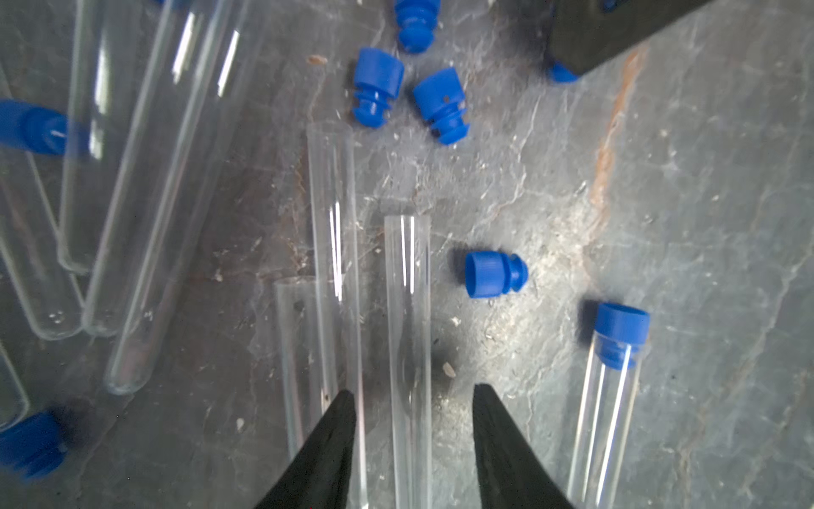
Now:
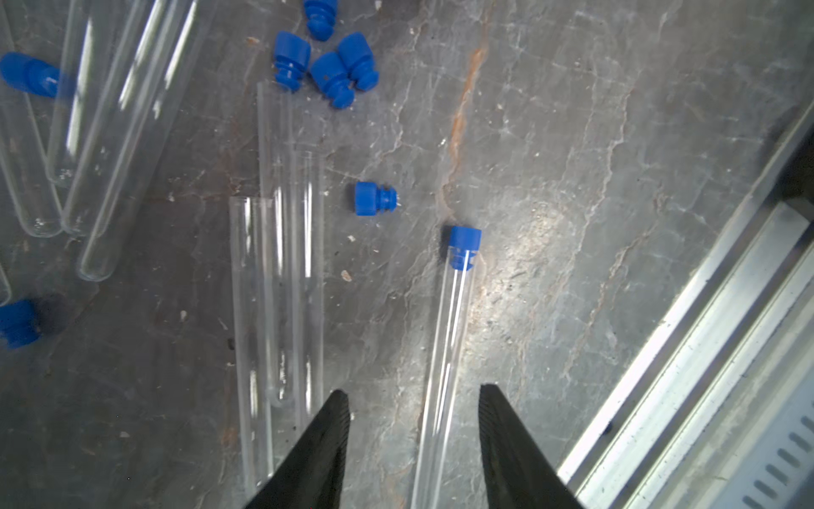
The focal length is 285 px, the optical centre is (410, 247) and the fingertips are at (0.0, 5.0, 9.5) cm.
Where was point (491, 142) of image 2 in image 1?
[650, 183]
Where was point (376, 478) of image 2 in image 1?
out of view
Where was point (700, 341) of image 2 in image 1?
out of view
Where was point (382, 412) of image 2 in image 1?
out of view
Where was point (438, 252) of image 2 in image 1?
[574, 335]
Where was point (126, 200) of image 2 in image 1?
[162, 283]
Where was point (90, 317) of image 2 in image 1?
[125, 429]
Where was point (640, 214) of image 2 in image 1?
out of view
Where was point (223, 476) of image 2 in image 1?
out of view
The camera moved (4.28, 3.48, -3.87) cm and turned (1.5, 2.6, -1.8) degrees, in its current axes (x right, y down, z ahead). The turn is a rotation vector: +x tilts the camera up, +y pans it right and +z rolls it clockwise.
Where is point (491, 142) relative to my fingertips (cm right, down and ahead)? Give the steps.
Match in image 1: (650, 183)
Lens distortion: small
Corrected for the turn = (650, 183) rotated by (-1.5, -2.6, 1.8) degrees = (629, 200)
Parallax in x = 629 - 491 = 138 px
Pixels from centre = 629 - 410 = 219 px
Depth = (focal length × move right - pixels from centre × move ahead) / parallax = (285 × 4.28 - 219 × (-3.87)) / 138 = (1219.8 - (-847.53)) / 138 = 2067.33 / 138 = 15.0 cm
Right of the camera ≈ 4.2 cm
Down from the camera ≈ -5.2 cm
From the fingertips = (right, down, depth) - fingertips = (4.2, -5.2, 15.0) - (0.0, 5.0, 9.5) = (4.2, -10.2, 5.5) cm
Between the fingers? no
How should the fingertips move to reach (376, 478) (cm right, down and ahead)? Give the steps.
Match in image 1: out of view, so can't triangulate
Depth by eye ≈ 15.9 cm
Right of the camera ≈ -1.9 cm
Down from the camera ≈ 12.1 cm
From the fingertips = (right, down, depth) - fingertips = (-1.9, 12.1, 15.9) - (0.0, 5.0, 9.5) = (-1.9, 7.1, 6.4) cm
Between the fingers? no
